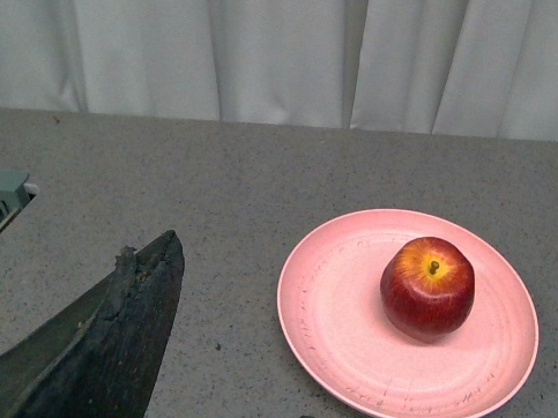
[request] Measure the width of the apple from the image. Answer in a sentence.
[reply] The estimated width of the apple is 0.074 metres.
